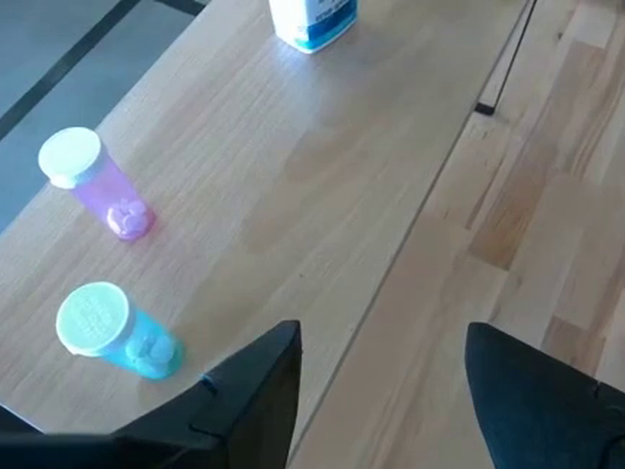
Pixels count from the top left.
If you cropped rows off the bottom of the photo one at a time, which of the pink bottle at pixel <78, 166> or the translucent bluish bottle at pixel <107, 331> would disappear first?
the translucent bluish bottle
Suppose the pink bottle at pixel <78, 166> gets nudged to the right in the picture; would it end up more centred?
yes
